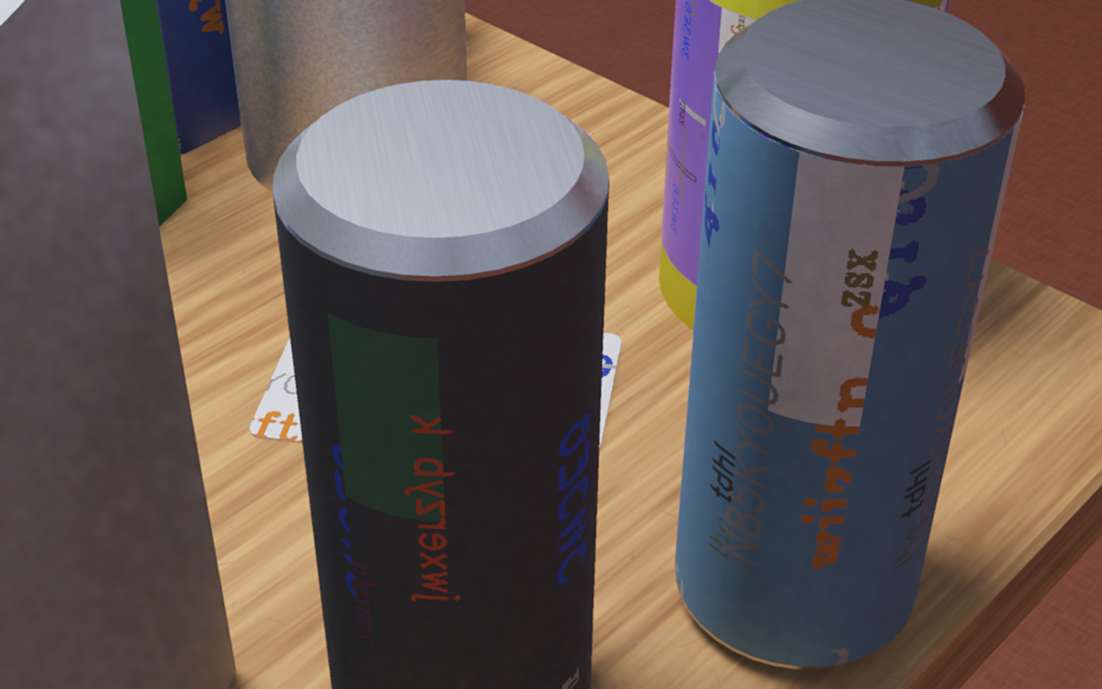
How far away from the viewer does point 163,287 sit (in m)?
0.281

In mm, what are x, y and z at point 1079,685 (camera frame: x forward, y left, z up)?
(1167, -373, -241)

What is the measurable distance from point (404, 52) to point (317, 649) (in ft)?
0.579

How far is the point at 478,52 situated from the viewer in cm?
55.2

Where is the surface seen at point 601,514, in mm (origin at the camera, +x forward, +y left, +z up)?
(385, -12, -40)

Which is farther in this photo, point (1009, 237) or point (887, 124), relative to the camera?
point (1009, 237)

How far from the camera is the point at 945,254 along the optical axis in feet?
0.921

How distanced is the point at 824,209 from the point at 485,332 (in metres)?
0.064

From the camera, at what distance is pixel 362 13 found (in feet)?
1.446

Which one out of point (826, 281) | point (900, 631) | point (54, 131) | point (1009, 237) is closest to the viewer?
point (54, 131)

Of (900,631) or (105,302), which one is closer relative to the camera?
(105,302)

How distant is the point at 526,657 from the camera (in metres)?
0.300

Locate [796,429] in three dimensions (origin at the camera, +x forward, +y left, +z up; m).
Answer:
(0.304, -0.045, -0.016)

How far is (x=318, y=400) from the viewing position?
0.879ft

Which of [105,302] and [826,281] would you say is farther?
[826,281]

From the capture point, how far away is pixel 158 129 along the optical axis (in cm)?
45.9

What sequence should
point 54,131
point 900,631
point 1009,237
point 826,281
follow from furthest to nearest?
point 1009,237 → point 900,631 → point 826,281 → point 54,131

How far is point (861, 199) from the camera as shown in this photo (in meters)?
0.270

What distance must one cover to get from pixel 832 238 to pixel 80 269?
121mm

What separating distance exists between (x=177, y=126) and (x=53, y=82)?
267 millimetres

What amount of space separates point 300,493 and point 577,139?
15.8 centimetres

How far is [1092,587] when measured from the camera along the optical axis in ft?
4.066

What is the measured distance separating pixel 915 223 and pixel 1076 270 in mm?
1345
